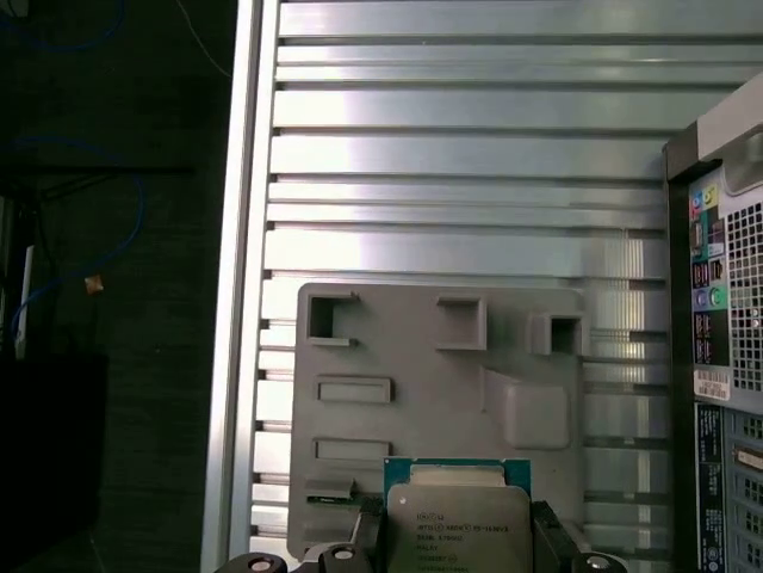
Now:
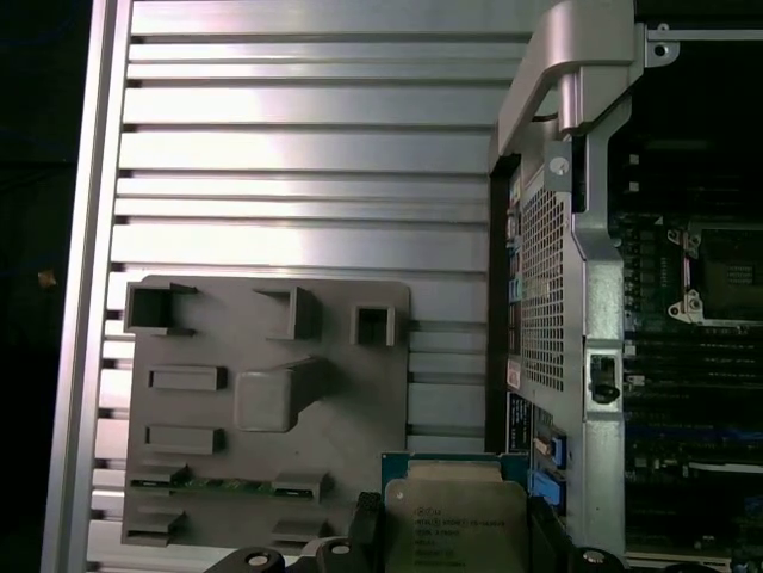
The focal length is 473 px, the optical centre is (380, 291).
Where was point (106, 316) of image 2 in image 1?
[260, 326]
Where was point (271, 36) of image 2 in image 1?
[426, 38]
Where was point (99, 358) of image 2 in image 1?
[255, 369]
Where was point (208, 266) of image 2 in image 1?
[367, 274]
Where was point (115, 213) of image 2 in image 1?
[267, 218]
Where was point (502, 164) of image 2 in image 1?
[692, 169]
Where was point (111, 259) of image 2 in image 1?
[264, 266]
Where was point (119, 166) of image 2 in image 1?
[270, 171]
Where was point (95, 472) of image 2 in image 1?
[255, 486]
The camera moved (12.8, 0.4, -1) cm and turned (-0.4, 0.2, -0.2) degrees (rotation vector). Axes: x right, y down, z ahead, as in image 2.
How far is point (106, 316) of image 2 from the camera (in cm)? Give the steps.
Match in image 1: (260, 326)
Lens distortion: small
Without the rotation = (260, 326) rotated by (0.4, -0.2, 0.2) degrees = (258, 322)
Disparity in x = 258 − 106 = 152 px
Pixels from centre = 258 − 380 = -122 px
Depth = (focal length × move right − pixels from centre × move ahead) ÷ disparity = (473 × 12.8 − (-122) × (-1)) ÷ 152 = (6054.4 − 122) ÷ 152 = 5932.4 ÷ 152 = 39.0 cm
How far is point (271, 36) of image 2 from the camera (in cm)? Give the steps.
Match in image 1: (426, 38)
Lens distortion: small
Without the rotation = (426, 38) rotated by (0.4, -0.2, 0.2) degrees = (425, 34)
Disparity in x = 425 − 271 = 154 px
Pixels from centre = 425 − 380 = 45 px
Depth = (focal length × move right − pixels from centre × move ahead) ÷ disparity = (473 × 12.8 − 45 × (-1)) ÷ 154 = (6054.4 − (-45)) ÷ 154 = 6099.4 ÷ 154 = 39.6 cm
